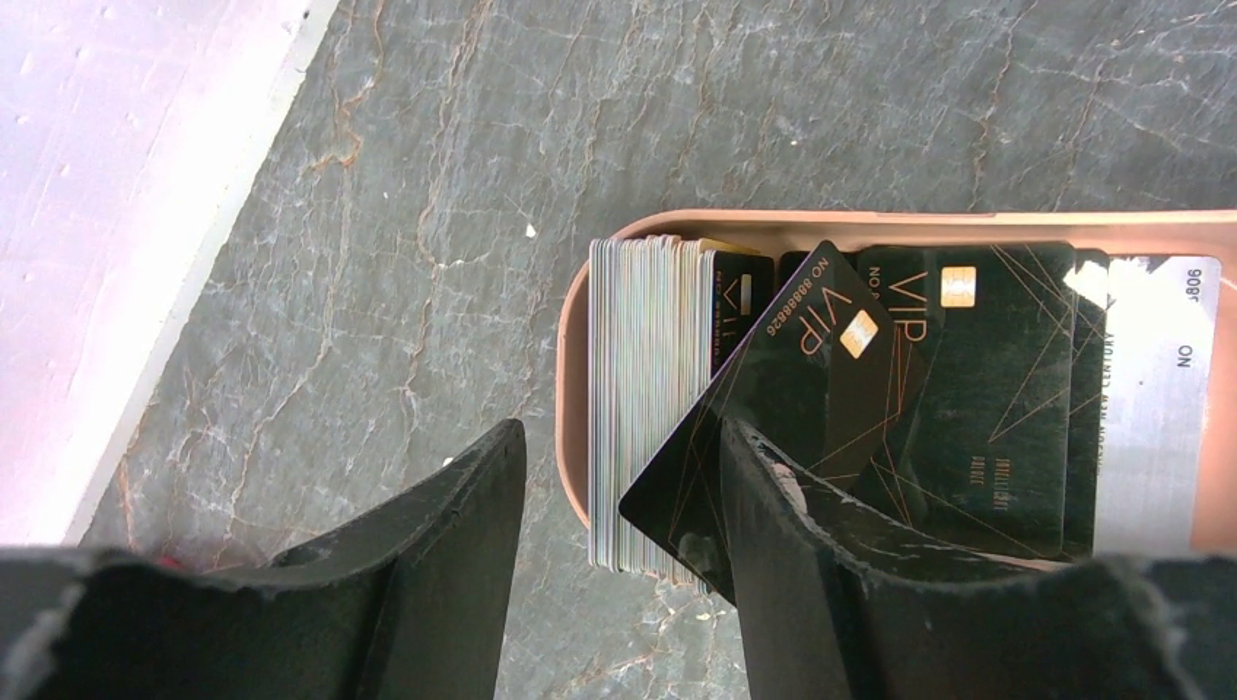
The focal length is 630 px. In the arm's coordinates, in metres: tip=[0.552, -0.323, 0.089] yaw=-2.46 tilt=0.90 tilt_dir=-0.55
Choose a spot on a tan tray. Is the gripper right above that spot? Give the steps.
Tan tray: pixel (1157, 232)
Spot straight below the gripper: (624, 429)
Error right in the image: about 0.121 m
Error up in the image: about 0.047 m
Image right, in the arm's axes = (cos(yaw), sin(yaw)) = (cos(-2.46), sin(-2.46)) = (-0.777, -0.630)
Image up, in the arm's axes = (-sin(yaw), cos(yaw)) = (0.630, -0.777)
Move = error right * image right + error up * image up = 0.121 * (-0.777, -0.630) + 0.047 * (0.630, -0.777) = (-0.064, -0.113) m
New position = tip + move = (0.552, -0.323) + (-0.064, -0.113) = (0.488, -0.436) m
Distance to move = sqrt((-0.064)^2 + (-0.113)^2) = 0.130 m
Lined up (within 0.02 m)? 0.130 >= 0.02, so no
